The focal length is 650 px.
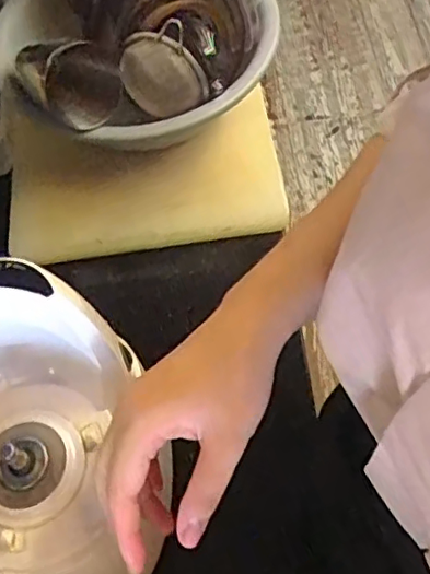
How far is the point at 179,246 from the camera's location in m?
0.70

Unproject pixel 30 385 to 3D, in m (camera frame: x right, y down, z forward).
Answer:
(-0.132, 0.070, 0.463)

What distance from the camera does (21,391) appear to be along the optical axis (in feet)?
1.51

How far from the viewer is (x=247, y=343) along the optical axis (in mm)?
374

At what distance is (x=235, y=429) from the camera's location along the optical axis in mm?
358

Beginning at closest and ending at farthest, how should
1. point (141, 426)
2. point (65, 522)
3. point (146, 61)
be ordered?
point (141, 426), point (65, 522), point (146, 61)

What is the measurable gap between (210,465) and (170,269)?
0.36m

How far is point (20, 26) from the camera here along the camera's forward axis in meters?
0.78

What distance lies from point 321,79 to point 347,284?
73.92 inches

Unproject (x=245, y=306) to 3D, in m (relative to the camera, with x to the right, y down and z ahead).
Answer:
(0.019, 0.012, 0.394)

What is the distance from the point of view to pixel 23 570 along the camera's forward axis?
409 mm

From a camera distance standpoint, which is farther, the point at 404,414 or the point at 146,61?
the point at 146,61

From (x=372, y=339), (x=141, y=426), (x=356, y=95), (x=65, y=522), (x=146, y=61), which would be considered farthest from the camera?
(x=356, y=95)

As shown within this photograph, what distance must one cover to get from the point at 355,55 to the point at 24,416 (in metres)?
1.90

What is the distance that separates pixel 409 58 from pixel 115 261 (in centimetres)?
166.8

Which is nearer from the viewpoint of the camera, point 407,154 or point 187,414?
point 407,154

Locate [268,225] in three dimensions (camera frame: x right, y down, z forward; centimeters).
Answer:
(5.8, -6.7, 70.2)

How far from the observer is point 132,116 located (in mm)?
632

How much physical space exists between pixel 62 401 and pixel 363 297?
26.0cm

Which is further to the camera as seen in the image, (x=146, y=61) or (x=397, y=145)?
(x=146, y=61)

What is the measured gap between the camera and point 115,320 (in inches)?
26.12

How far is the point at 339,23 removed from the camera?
213.2 cm

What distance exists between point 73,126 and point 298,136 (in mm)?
1353
